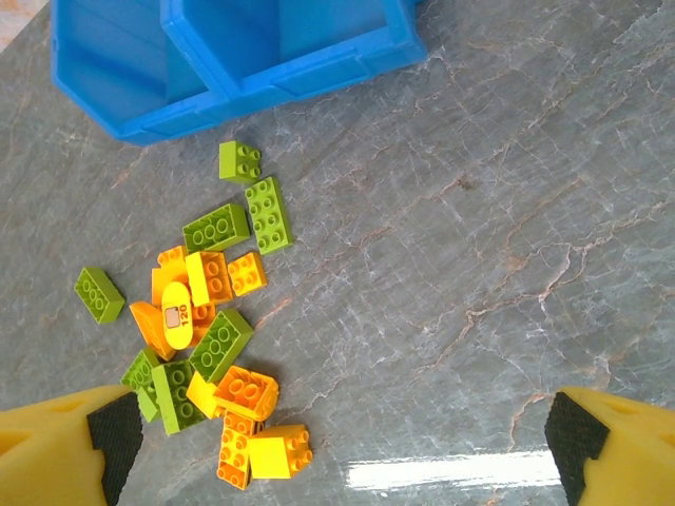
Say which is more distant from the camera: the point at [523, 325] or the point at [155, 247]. point at [155, 247]
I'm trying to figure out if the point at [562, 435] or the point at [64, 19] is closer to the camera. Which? point at [562, 435]
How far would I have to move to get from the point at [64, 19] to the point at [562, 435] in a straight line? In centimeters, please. 46.8
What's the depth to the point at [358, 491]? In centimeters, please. 32.4
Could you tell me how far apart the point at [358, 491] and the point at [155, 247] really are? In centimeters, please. 31.6
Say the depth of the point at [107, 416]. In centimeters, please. 8.1
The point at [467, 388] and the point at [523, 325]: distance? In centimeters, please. 5.9
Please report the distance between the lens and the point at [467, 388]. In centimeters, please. 28.8
